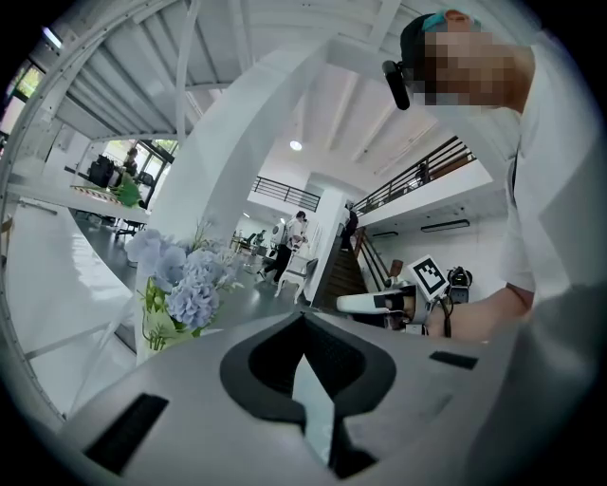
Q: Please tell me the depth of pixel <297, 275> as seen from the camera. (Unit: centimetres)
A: 234cm
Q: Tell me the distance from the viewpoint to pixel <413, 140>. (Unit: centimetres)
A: 333cm
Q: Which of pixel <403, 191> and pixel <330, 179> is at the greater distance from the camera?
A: pixel <330, 179>
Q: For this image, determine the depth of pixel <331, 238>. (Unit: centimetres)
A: 233cm
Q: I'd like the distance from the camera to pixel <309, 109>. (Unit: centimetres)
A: 375cm
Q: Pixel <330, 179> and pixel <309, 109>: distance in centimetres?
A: 277cm
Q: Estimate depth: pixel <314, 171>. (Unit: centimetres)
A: 555cm
